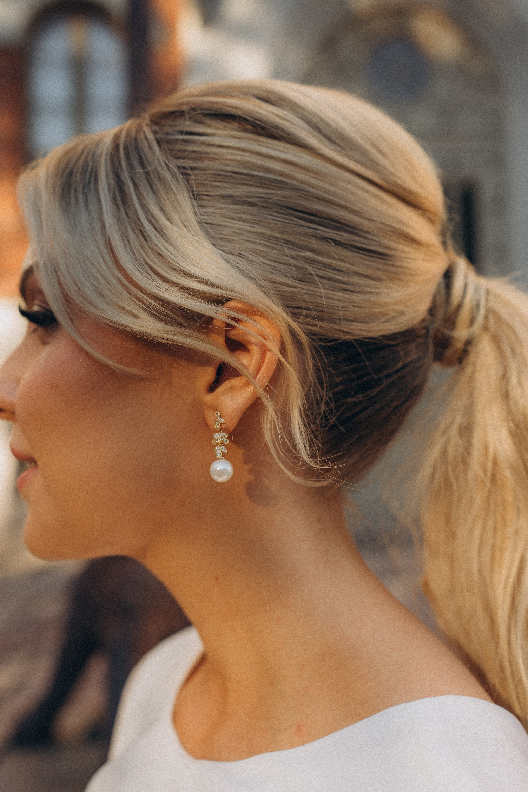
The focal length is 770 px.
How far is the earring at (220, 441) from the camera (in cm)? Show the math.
Edge pixels: (218, 412), (218, 482)
Real span ~ 3.2 cm
Apparent span = 482 - 412 = 70 px
Depth = focal length * real span / apparent span = 770 * 3.2 / 70 = 35.2 cm
